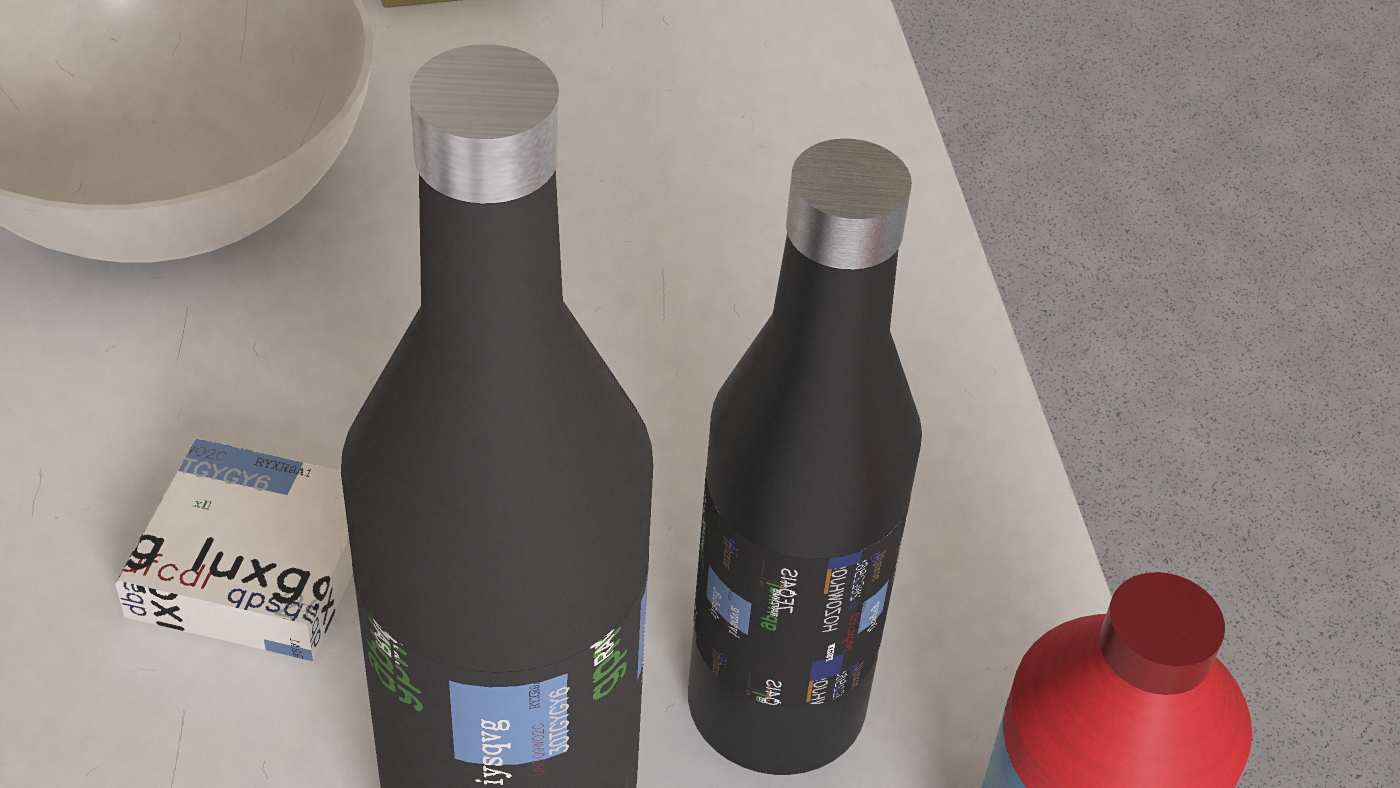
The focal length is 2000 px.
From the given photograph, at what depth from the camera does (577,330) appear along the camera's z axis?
0.459 m

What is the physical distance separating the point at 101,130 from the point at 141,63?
3.6 cm

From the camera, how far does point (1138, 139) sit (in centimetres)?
232.6

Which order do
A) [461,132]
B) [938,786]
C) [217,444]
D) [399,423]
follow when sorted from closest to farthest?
[461,132] → [399,423] → [938,786] → [217,444]

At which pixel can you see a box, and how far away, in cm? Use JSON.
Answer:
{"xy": [243, 551], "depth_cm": 67.1}

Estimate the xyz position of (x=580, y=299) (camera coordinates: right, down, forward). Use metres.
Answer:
(-0.047, -0.037, 0.788)

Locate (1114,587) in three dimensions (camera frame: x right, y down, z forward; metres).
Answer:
(0.391, 0.182, 1.883)

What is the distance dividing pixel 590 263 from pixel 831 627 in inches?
10.19

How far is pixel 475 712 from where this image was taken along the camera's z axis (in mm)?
503

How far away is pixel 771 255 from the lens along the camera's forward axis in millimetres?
810

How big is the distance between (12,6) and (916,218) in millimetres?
381

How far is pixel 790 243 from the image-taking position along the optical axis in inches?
19.97

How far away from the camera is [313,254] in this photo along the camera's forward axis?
2.615 ft

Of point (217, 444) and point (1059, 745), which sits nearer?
point (1059, 745)

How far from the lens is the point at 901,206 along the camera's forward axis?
1.612 ft

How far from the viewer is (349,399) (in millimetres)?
746

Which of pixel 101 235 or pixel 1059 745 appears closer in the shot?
pixel 1059 745

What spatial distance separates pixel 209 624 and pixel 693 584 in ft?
0.540
